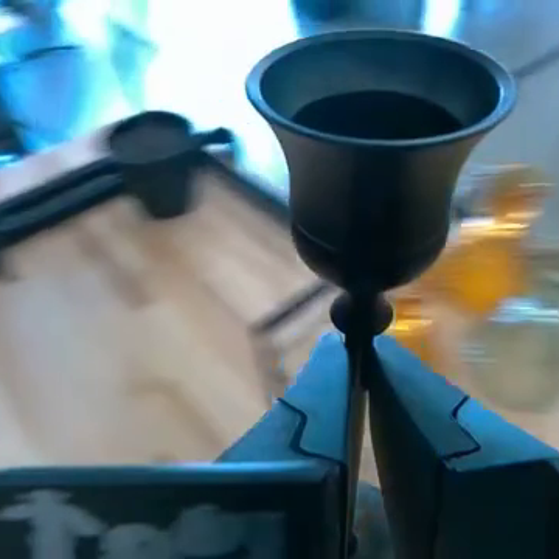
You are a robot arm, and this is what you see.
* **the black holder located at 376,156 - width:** 3.8 cm
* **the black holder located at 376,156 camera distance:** 7.3 cm
